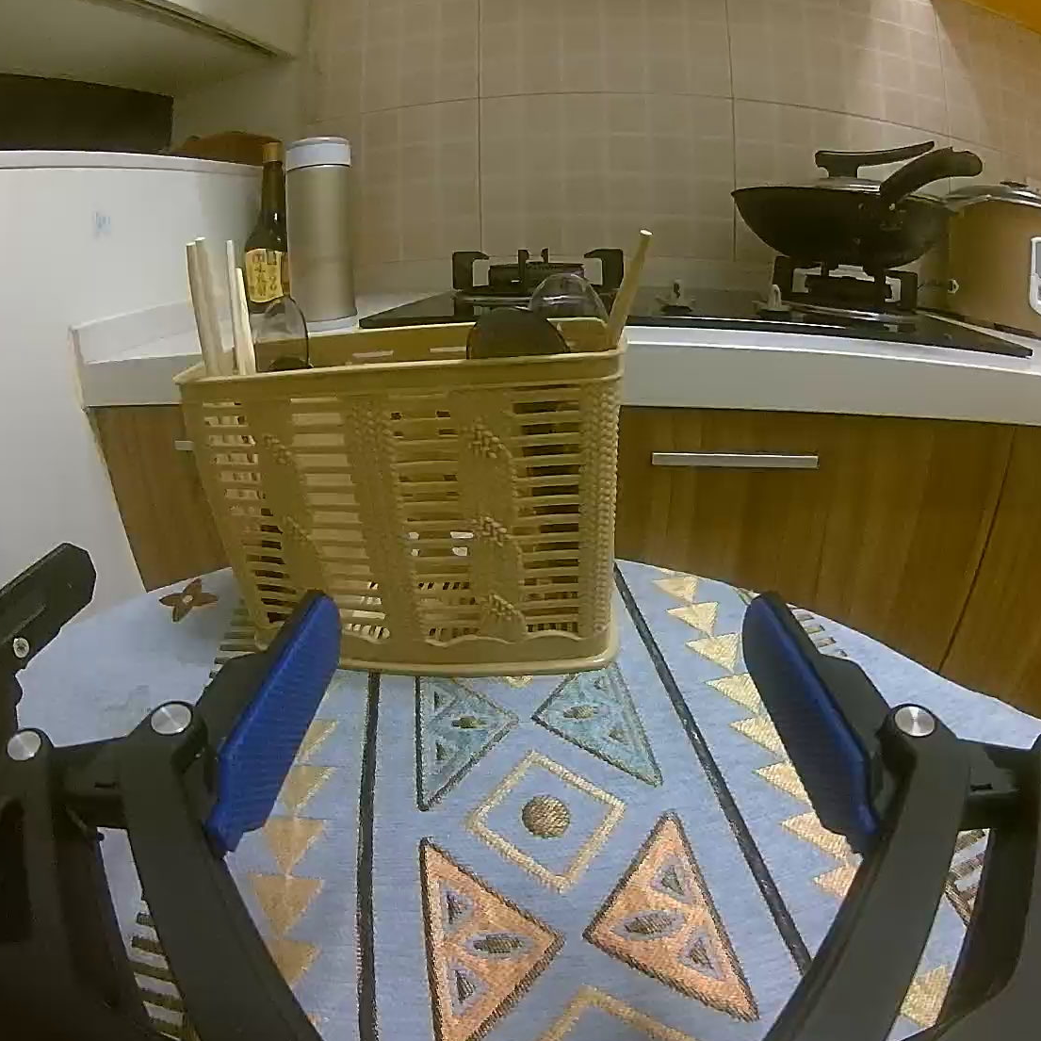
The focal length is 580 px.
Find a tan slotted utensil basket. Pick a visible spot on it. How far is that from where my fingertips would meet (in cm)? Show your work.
Where the fingertips would meet: pixel (551, 612), depth ~ 12.9 cm
Tan slotted utensil basket: pixel (417, 500), depth ~ 22.0 cm
Forward = object depth - fingertip depth = 22.0 - 12.9 = 9.1 cm
Right of the fingertips ~ -5.1 cm
Down from the fingertips ~ -1.8 cm
Straight-line distance = sqrt(forward**2 + right**2 + down**2) = sqrt(9.1**2 + (-5.1)**2 + (-1.8)**2) = 10.6 cm
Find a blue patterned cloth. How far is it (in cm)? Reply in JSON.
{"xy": [549, 821], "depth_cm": 17.9}
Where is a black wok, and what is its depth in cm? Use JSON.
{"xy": [841, 213], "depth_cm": 57.1}
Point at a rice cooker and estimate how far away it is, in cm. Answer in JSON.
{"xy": [1016, 255], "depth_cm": 63.8}
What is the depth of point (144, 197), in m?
0.572
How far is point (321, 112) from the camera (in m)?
0.919
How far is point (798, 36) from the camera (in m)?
0.776
